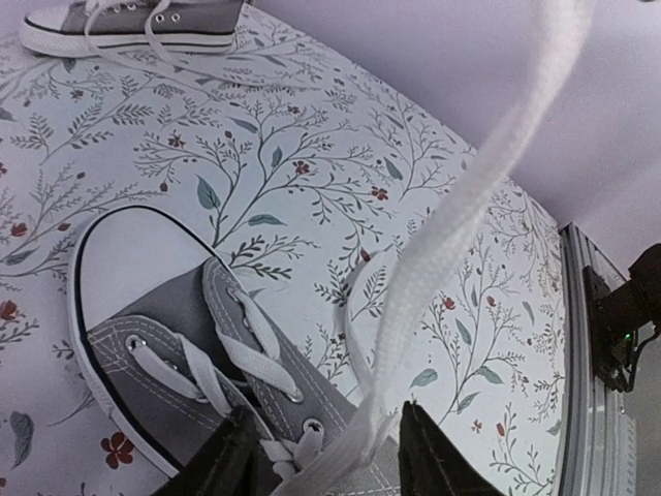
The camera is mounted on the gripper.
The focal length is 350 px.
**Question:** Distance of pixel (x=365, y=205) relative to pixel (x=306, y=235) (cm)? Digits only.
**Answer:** 7.2

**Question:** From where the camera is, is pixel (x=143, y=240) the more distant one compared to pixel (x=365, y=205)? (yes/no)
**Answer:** no

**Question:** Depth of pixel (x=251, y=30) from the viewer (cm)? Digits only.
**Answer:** 44.1

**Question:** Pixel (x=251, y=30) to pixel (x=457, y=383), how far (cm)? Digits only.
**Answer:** 50.5

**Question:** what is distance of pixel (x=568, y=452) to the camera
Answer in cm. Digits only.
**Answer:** 22.2

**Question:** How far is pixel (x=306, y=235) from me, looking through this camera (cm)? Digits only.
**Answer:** 24.9

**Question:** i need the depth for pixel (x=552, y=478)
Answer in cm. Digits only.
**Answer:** 19.9

